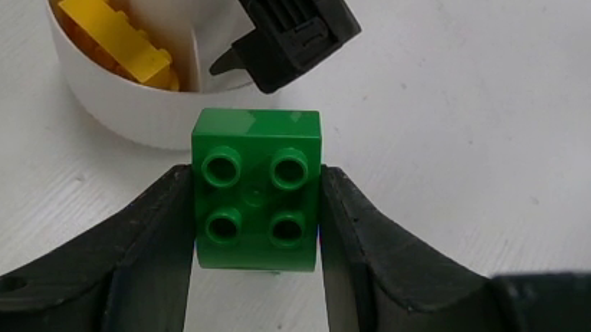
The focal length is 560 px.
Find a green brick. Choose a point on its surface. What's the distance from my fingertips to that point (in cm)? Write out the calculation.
Where the fingertips would meet: at (255, 178), depth: about 14.9 cm
Green brick: at (255, 158), depth: about 13.6 cm
Forward = object depth - fingertip depth = 13.6 - 14.9 = -1.3 cm
Right of the fingertips: about 0.1 cm
Down from the fingertips: about -0.6 cm
Distance = sqrt(forward^2 + right^2 + down^2) = sqrt((-1.3)^2 + 0.1^2 + (-0.6)^2) = 1.4 cm
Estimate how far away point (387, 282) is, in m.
0.073
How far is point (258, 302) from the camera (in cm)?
32.8
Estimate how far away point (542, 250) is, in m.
0.383
